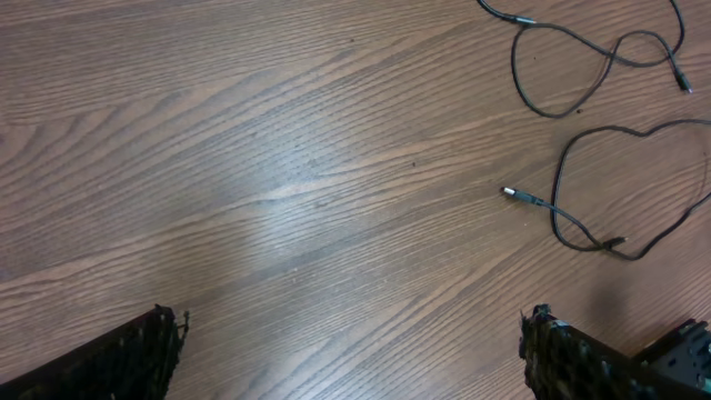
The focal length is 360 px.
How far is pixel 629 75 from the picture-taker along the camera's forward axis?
0.514m

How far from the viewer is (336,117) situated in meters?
0.391

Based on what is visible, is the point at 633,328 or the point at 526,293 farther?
the point at 633,328

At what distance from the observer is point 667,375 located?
1.537 feet

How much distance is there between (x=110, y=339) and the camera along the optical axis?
73mm

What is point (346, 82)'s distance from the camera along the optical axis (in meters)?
0.396

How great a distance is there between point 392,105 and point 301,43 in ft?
0.389

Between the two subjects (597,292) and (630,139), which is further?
(630,139)

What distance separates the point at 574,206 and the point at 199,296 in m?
0.463

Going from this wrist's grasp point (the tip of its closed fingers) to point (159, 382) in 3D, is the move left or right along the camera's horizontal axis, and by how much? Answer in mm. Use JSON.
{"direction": "left", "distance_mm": 47}

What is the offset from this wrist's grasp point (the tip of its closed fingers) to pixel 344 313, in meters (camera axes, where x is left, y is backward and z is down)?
(0.011, -0.285, 0.085)

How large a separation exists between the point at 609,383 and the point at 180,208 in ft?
1.154

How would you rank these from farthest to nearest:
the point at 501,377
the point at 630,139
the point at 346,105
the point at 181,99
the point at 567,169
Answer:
the point at 630,139
the point at 567,169
the point at 501,377
the point at 346,105
the point at 181,99

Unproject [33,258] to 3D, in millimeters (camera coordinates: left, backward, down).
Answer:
(279, -309, 50)

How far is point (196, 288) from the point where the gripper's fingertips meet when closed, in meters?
0.295

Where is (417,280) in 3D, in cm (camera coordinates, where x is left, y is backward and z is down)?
(-6.8, -40.5, 8.9)

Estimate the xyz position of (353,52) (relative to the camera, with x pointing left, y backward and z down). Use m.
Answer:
(0.003, -0.401, -0.165)

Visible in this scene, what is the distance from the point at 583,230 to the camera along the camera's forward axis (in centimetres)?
47.3

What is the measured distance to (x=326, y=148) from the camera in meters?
0.386

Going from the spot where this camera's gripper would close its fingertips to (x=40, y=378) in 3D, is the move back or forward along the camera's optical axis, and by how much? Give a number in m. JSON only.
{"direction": "back", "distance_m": 0.036}

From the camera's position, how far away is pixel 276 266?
1.195 ft

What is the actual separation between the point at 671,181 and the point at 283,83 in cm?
56.5

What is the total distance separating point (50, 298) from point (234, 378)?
17.6 cm

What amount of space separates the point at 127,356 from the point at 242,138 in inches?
12.21

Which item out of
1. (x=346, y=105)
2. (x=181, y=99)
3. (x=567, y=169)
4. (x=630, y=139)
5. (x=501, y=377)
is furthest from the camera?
(x=630, y=139)

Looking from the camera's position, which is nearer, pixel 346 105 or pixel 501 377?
pixel 346 105

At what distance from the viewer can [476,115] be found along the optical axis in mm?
439
